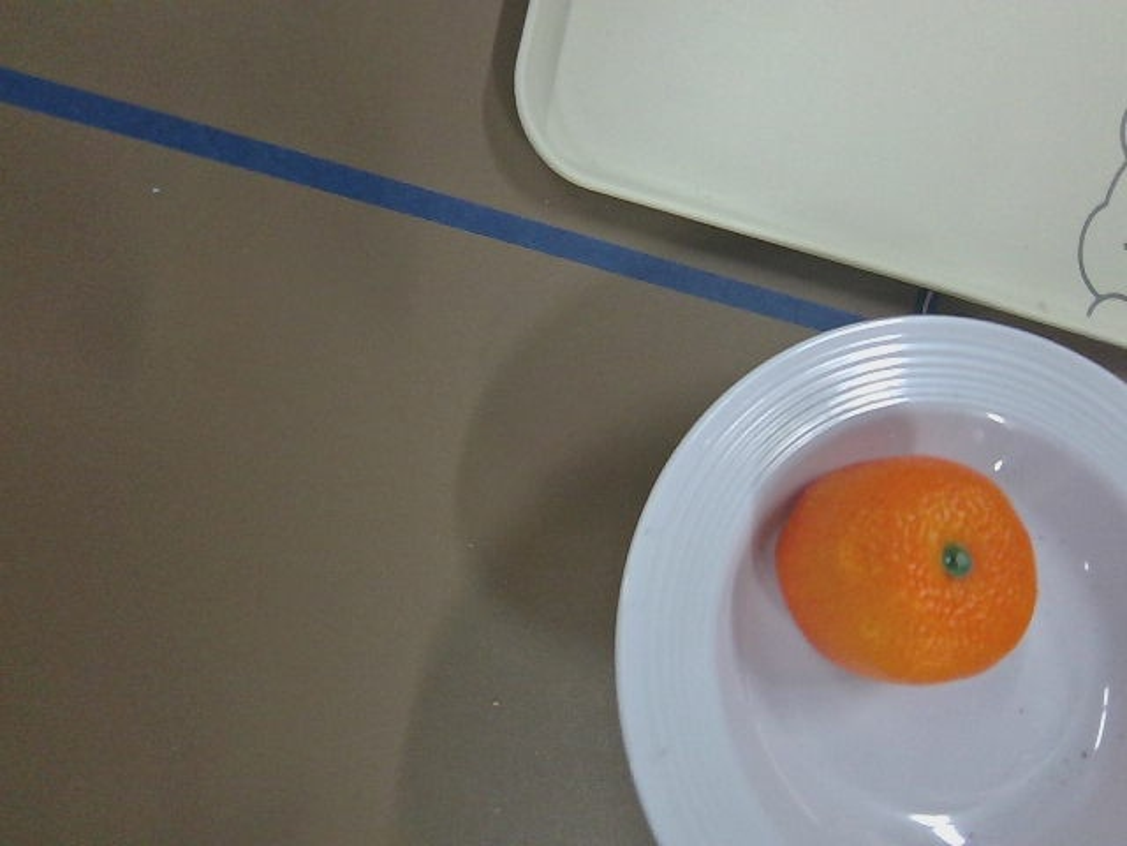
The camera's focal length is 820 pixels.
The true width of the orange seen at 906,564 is 8 cm.
